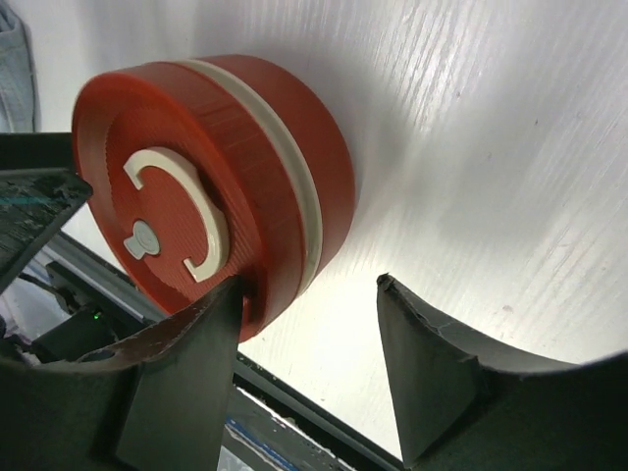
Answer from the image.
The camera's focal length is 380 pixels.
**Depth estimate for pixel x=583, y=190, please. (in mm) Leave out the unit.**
128

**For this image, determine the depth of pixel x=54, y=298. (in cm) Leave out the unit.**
47.3

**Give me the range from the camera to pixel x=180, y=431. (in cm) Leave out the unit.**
7.7

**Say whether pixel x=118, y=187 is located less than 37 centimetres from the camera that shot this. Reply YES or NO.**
YES

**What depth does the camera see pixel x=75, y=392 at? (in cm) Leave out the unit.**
4.6

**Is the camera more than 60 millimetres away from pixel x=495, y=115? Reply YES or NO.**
YES

